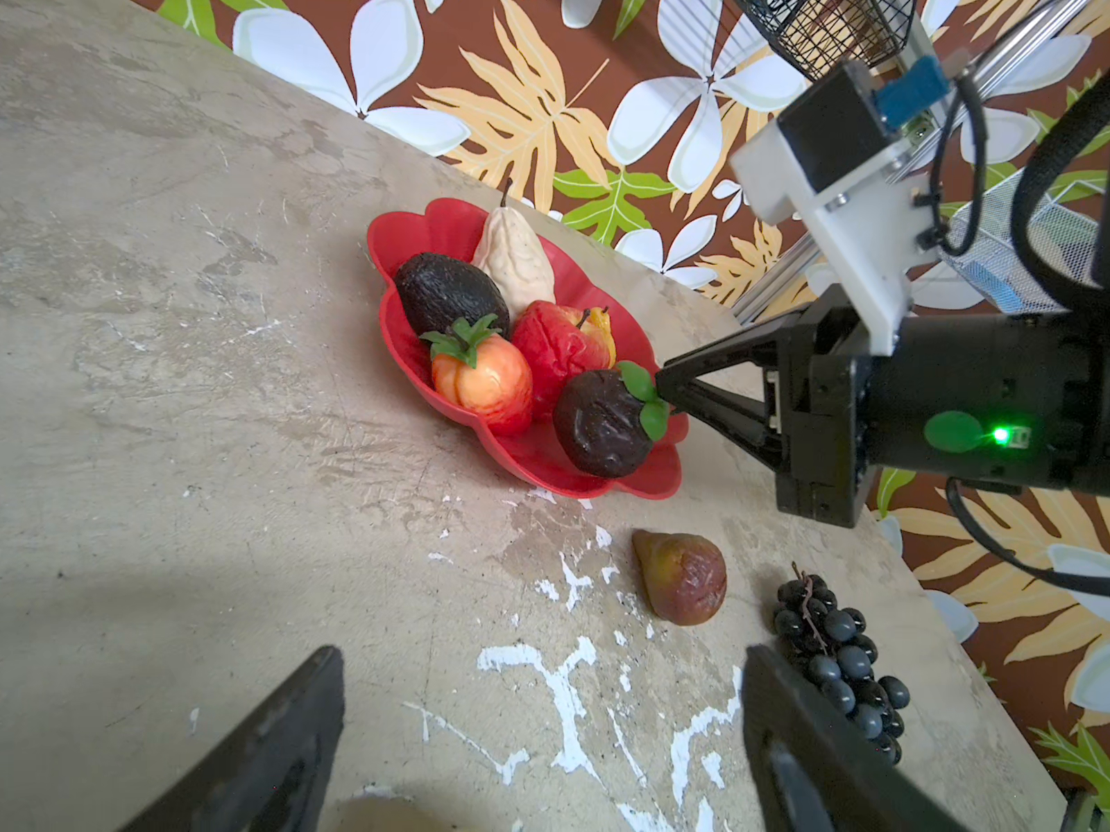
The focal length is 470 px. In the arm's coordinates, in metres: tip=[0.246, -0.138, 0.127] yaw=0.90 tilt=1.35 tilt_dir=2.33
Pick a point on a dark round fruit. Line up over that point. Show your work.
Dark round fruit: pixel (601, 424)
Where the gripper would land: (348, 801)
Offset right in the picture ≈ 0.067 m
Offset up in the picture ≈ 0.147 m
Picture right, in the arm's axes = (cos(yaw), sin(yaw)) = (cos(0.90), sin(0.90)) = (0.622, 0.783)
Picture up, in the arm's axes = (-sin(yaw), cos(yaw)) = (-0.783, 0.622)
Move = offset right × picture right + offset up × picture up = 0.067 × (0.622, 0.783) + 0.147 × (-0.783, 0.622) = (-0.073, 0.144) m
Goal = tip + move = (0.246, -0.138) + (-0.073, 0.144) = (0.173, 0.006) m
Distance to move = √((-0.073)² + 0.144²) = 0.161 m
Lined up to begin with (within 0.02 m)? 0.161 ≥ 0.02, so no
